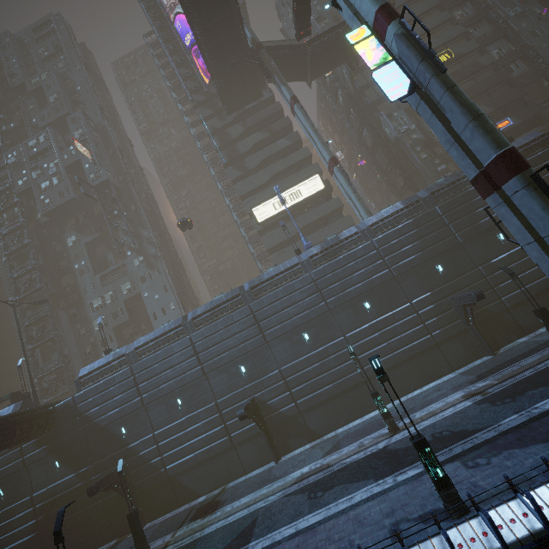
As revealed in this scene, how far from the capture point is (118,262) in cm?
4588

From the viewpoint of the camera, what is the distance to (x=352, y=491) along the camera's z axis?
13078 millimetres

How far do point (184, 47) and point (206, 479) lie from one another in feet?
201

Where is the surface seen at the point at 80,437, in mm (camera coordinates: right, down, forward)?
(-16899, 14213, 23875)

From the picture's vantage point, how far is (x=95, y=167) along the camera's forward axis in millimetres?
43438

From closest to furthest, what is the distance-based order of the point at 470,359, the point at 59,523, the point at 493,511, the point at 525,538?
1. the point at 525,538
2. the point at 493,511
3. the point at 59,523
4. the point at 470,359

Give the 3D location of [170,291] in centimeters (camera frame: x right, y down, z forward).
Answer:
(-1546, 248, 4072)

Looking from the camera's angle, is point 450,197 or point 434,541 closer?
point 434,541

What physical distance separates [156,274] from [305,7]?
36.6m

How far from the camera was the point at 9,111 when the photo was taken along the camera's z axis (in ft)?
173

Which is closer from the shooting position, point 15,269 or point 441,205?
point 441,205

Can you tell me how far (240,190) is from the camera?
39.4m

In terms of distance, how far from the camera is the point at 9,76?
52344 millimetres

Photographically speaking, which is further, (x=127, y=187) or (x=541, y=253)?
(x=127, y=187)

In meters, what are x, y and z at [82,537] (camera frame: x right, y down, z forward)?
(-15.68, 21.51, 22.45)

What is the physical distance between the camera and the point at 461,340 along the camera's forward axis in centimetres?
2131

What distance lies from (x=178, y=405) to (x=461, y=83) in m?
50.2

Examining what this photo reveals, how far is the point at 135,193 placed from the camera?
45.2 metres

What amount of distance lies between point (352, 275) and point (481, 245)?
35.0ft

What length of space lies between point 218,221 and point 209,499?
58166mm

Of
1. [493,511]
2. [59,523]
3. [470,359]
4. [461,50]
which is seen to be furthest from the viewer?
[461,50]

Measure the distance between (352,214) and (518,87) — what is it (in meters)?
37.5

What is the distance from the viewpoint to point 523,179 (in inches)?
413
